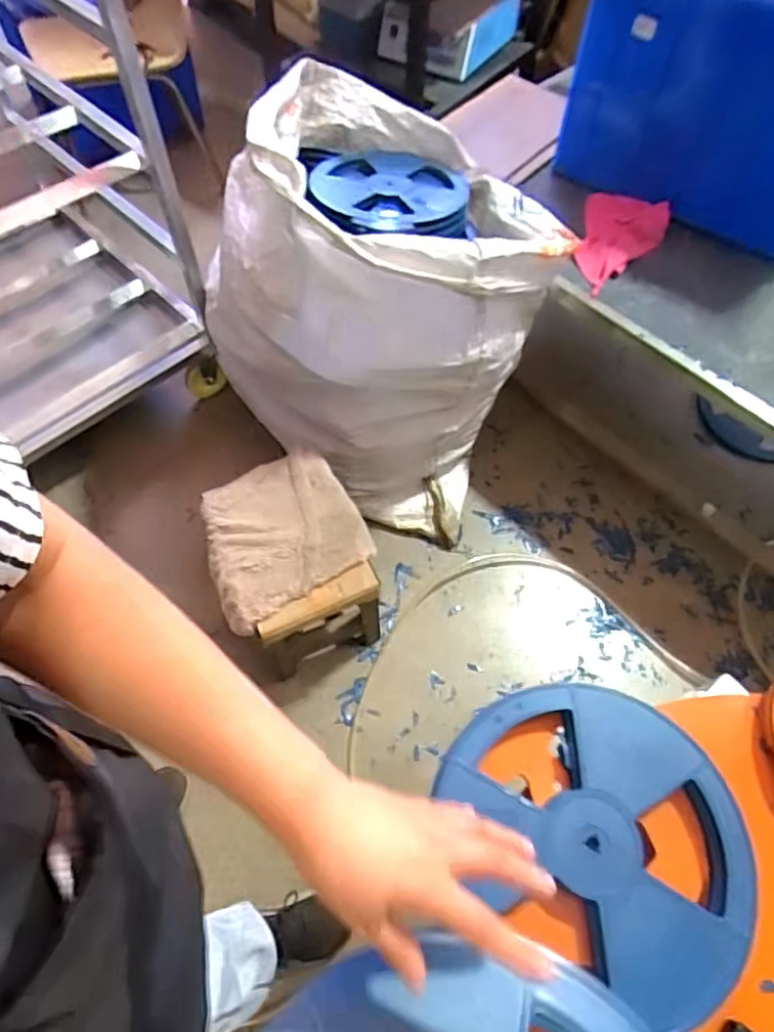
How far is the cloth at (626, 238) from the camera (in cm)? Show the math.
Opposite edges: (593, 193), (593, 296)
True size ≈ 21.2 cm
Apparent size = 296 − 193 = 103 px
Focal length ≈ 620 px
Distance from the camera = focal length × true size / apparent size = 620 × 21.2 / 103 = 127.6 cm
